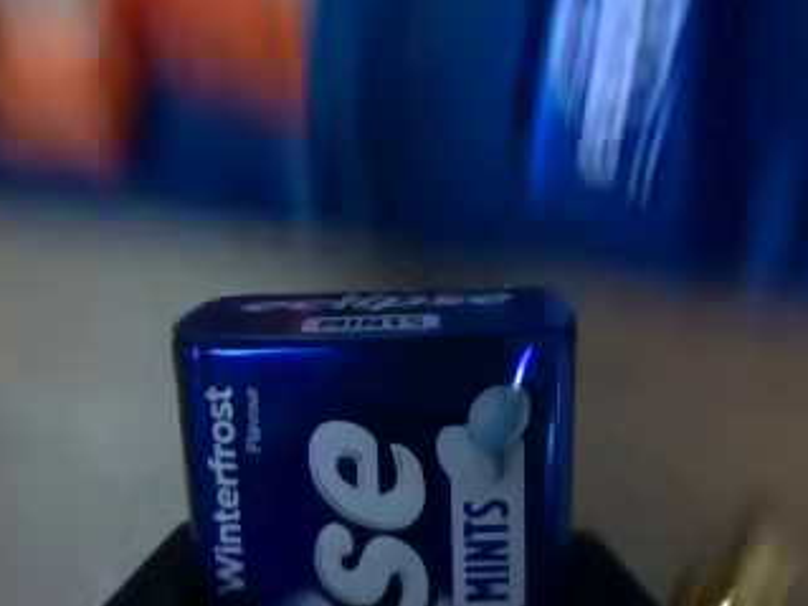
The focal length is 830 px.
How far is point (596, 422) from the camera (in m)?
0.18
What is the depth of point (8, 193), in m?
0.17
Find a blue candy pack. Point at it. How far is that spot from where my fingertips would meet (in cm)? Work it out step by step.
Where the fingertips would meet: at (421, 534), depth ≈ 9.9 cm
Blue candy pack: at (376, 401), depth ≈ 7.3 cm
Ahead = object depth - fingertip depth = 7.3 - 9.9 = -2.6 cm
Right of the fingertips ≈ -0.4 cm
Down from the fingertips ≈ -2.0 cm
Total distance = √(ahead² + right² + down²) = √((-2.6)² + (-0.4)² + (-2.0)²) = 3.3 cm
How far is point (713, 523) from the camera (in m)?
0.18
